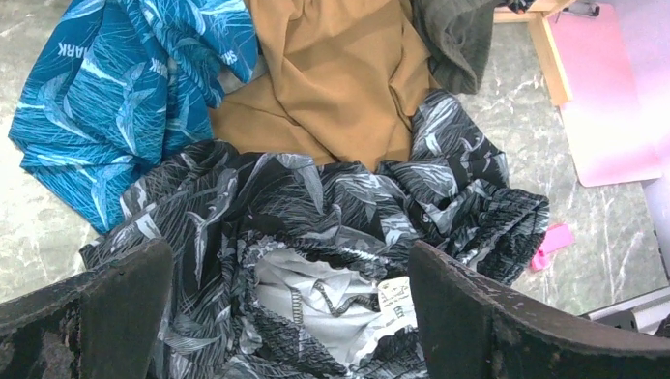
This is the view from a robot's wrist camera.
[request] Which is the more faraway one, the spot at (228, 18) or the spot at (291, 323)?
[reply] the spot at (228, 18)
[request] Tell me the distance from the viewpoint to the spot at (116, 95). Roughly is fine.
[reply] 11 inches
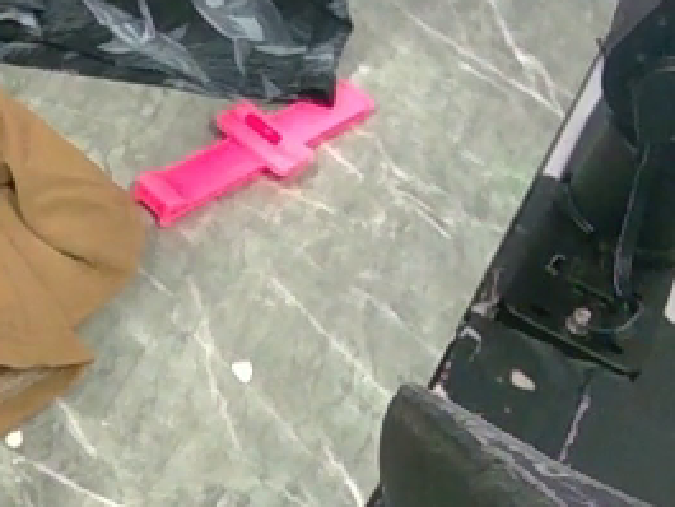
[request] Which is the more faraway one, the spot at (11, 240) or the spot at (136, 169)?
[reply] the spot at (136, 169)
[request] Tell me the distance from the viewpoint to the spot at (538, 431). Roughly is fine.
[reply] 20 inches
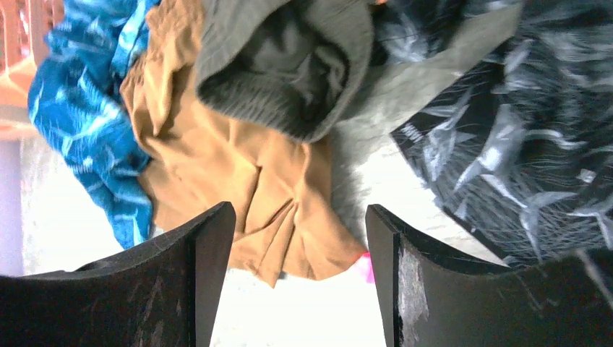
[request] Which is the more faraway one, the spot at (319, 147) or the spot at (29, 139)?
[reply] the spot at (29, 139)
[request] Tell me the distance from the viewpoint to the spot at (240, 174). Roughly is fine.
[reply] 14 inches
